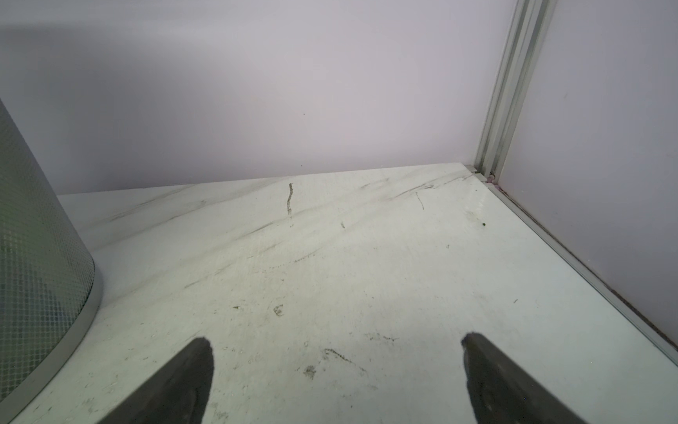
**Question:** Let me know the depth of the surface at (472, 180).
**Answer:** Approximately 39.0 cm.

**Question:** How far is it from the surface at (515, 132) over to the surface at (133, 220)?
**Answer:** Approximately 54.9 cm.

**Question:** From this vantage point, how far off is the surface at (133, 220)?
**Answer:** Approximately 33.0 cm.

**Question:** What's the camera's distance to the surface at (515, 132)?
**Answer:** Approximately 40.3 cm.

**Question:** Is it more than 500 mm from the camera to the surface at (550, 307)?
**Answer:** No.

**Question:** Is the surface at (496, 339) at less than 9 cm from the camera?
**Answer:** No.

